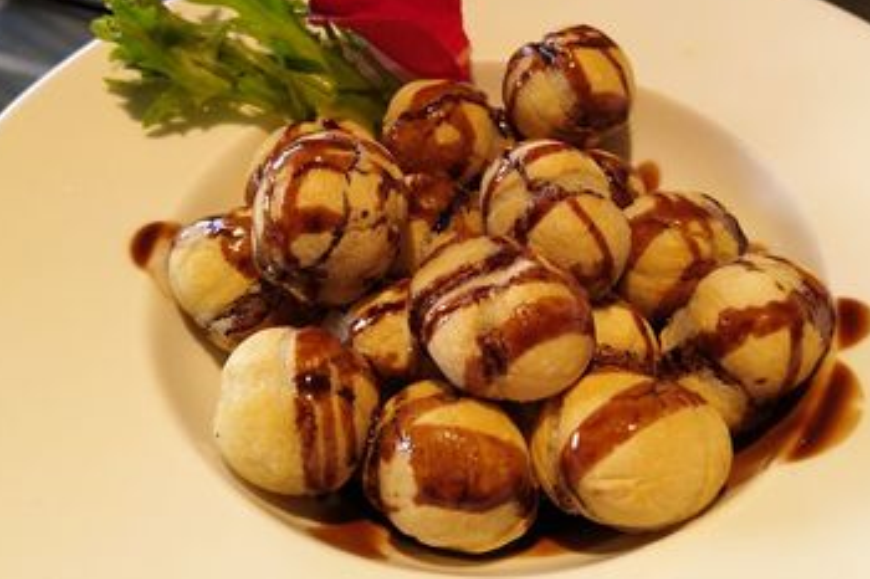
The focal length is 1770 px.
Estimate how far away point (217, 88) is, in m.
0.428
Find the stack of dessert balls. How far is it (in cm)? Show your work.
Location: (490, 314)
Edge pixels: (172, 284), (828, 339)
Apparent size = √((828 - 172)² + (339 - 284)²) = 658 px
Physical size ≈ 13.4 cm
Distance from the camera = focal length × physical size / apparent size = 1770 × 13.4 / 658 = 36.0 cm
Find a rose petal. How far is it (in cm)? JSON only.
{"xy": [398, 11], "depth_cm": 43.4}
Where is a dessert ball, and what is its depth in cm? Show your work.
Location: (630, 451)
Edge pixels: (530, 441), (729, 463)
Apparent size = √((729 - 530)² + (463 - 441)²) = 200 px
Physical size ≈ 3.8 cm
Distance from the camera = focal length × physical size / apparent size = 1770 × 3.8 / 200 = 33.6 cm
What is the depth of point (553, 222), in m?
0.366
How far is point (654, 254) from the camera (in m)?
0.379
